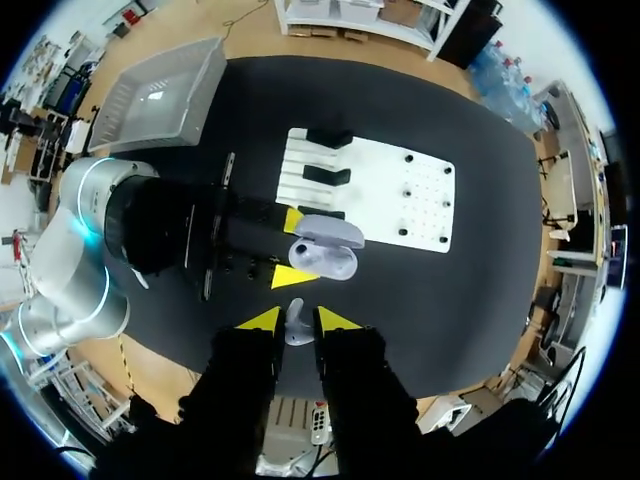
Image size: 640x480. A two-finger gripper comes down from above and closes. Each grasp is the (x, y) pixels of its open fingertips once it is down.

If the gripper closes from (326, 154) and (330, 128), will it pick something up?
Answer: Yes

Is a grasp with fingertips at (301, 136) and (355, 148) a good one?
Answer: Yes

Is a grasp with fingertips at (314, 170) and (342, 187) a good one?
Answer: No

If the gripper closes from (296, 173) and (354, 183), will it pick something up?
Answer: Yes

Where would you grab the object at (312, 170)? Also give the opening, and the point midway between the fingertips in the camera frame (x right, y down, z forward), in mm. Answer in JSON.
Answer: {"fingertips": [[323, 191], [327, 165]], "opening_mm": 42, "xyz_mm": [27, -81, 301]}

